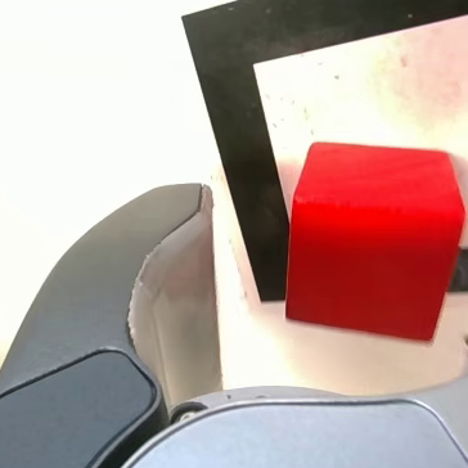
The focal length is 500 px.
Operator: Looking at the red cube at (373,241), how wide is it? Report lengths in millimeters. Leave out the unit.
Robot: 39
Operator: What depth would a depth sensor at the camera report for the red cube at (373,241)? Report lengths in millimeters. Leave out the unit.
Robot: 121
